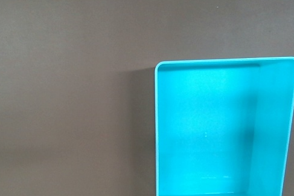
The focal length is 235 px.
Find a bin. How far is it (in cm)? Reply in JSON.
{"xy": [207, 132], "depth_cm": 51.6}
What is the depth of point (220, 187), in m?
0.545
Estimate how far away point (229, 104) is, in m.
0.502
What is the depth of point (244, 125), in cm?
51.2
